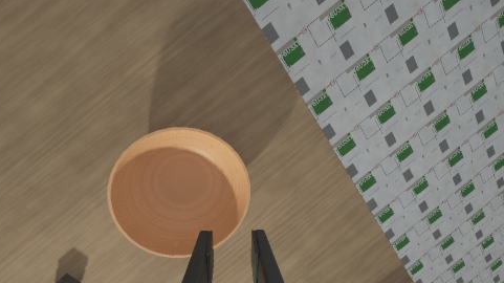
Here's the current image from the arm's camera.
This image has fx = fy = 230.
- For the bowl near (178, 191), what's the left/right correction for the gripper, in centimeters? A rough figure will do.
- Left 7 centimeters
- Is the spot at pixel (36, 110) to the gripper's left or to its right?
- Left
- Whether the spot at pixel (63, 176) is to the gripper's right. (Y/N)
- N
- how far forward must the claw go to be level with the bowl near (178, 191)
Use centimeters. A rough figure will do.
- 16 centimeters
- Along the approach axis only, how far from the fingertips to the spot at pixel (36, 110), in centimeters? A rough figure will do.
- 14 centimeters
